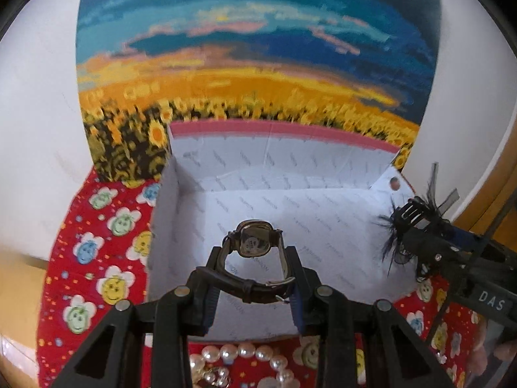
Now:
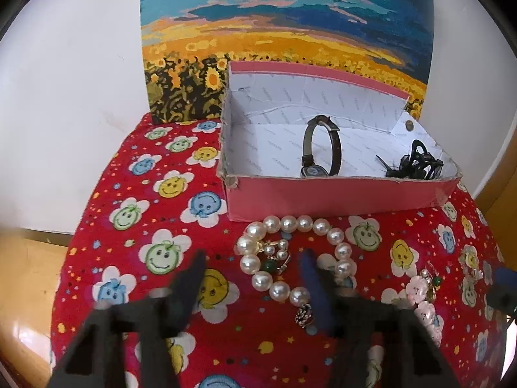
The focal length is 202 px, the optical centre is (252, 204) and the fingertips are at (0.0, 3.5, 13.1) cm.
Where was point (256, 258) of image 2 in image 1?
[196, 387]
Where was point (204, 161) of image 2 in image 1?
[144, 256]
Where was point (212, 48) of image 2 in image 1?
[154, 93]
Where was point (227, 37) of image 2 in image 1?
[171, 79]
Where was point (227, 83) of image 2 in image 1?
[169, 148]
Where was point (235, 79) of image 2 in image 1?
[178, 144]
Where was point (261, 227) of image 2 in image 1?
[199, 360]
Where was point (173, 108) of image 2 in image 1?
[117, 166]
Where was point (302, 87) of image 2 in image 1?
[264, 148]
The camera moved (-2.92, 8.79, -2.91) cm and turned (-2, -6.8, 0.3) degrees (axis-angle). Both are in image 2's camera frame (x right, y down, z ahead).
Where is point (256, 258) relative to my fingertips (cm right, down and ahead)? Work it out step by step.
Same point in image 1: (196, 387)
Lens distortion: too large to triangulate
Depth ≈ 12.8 cm
Right of the camera = (x - centre x) · depth / focal length = (256 - 252) · 12.8 / 202 = 0.3 cm
Down from the camera = (y - centre y) · depth / focal length = (258 - 204) · 12.8 / 202 = 3.4 cm
From the fingertips = (right, down, depth) - fingertips = (0.3, 3.4, 12.8) - (0.0, 3.5, 13.1) = (0.3, -0.1, -0.3) cm
Between the fingers? yes
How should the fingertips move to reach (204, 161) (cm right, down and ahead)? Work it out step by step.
Same point in image 1: (144, 256)
Lens distortion: too large to triangulate
Depth ≈ 20.6 cm
Right of the camera ≈ -5.1 cm
Down from the camera ≈ -4.5 cm
From the fingertips = (right, down, depth) - fingertips = (-5.1, -4.5, 20.6) - (0.0, 3.5, 13.1) = (-5.1, -8.0, 7.5) cm
Between the fingers? no
